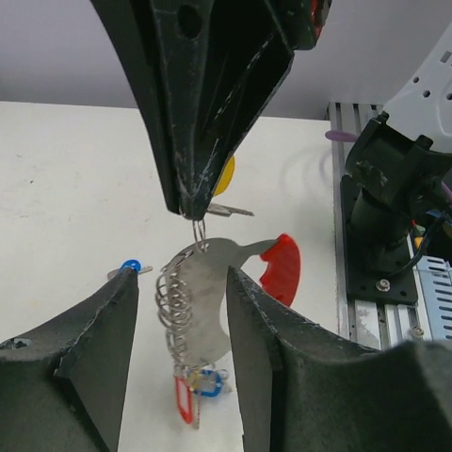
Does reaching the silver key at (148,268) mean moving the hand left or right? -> left
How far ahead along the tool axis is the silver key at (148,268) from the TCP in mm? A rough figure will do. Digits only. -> 162
